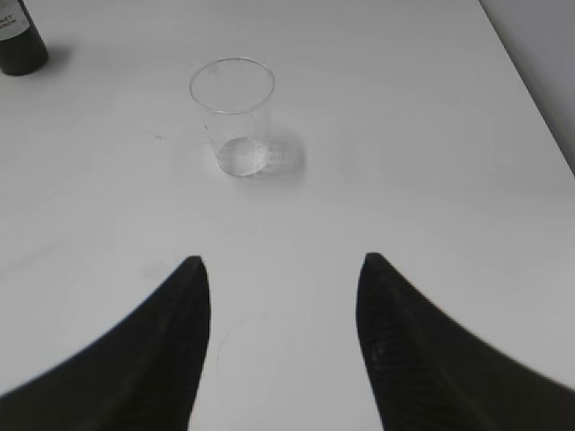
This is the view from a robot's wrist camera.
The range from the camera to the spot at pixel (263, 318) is 34.1 cm.
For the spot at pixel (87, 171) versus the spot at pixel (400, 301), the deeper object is the spot at pixel (87, 171).
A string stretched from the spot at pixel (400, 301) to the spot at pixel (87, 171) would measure 40.7 cm.
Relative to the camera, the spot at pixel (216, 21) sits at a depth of 58.3 cm.
